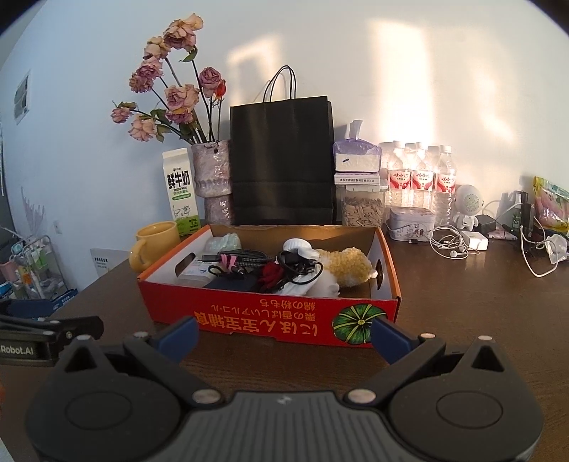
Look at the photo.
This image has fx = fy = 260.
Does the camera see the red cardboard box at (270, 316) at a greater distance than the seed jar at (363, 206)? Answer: no
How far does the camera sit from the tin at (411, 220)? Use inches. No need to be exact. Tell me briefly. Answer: It's roughly 21 in from the lens.
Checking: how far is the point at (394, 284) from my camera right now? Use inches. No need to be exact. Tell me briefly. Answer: Roughly 11 in.
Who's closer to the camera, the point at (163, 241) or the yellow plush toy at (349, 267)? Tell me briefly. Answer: The yellow plush toy at (349, 267), I think.
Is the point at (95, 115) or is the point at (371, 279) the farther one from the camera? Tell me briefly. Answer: The more distant is the point at (95, 115).
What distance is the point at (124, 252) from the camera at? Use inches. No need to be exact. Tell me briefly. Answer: Close to 41 in.
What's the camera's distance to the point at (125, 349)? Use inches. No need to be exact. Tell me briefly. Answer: Around 3 in.
